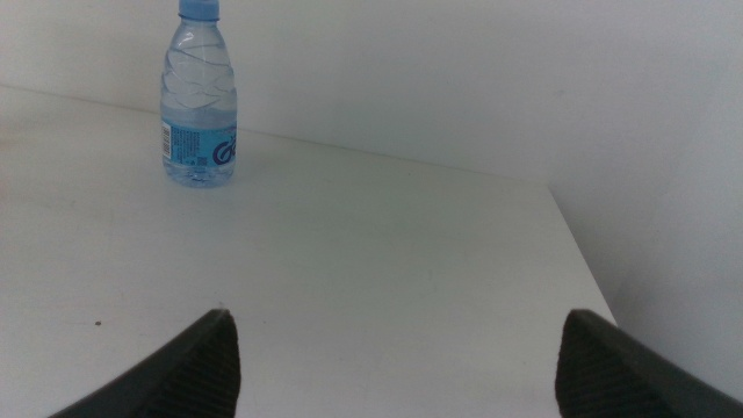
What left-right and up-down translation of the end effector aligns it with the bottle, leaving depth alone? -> 15.9 cm left, 1.1 cm up
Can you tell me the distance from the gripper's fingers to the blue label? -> 41.0 cm
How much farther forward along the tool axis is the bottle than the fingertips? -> 36.5 cm
